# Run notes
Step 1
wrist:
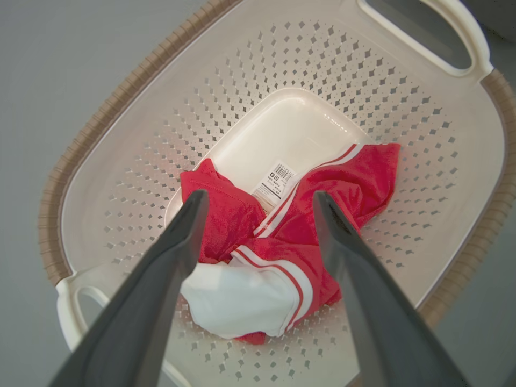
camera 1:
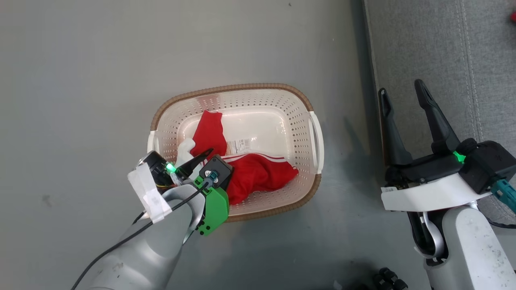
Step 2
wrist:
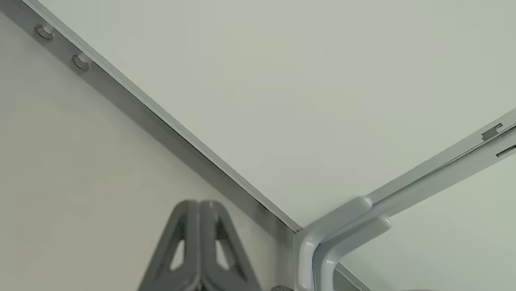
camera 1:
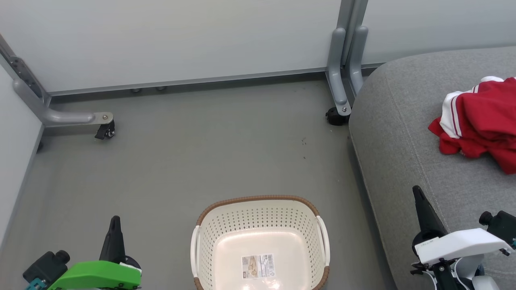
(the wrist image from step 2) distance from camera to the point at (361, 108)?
The point at (361, 108) sits about 81.5 centimetres away.
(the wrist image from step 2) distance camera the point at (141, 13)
About 73.4 centimetres from the camera.
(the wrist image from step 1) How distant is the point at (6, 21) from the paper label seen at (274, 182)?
~47.2 centimetres
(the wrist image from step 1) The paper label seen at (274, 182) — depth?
32.1 centimetres from the camera.
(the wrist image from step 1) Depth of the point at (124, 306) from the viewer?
It's roughly 6.1 centimetres from the lens.
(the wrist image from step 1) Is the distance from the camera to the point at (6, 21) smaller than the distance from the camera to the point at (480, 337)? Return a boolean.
False
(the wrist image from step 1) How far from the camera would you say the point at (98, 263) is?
Its depth is about 18.2 centimetres.
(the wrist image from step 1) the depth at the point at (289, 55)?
Maybe 25.3 centimetres.
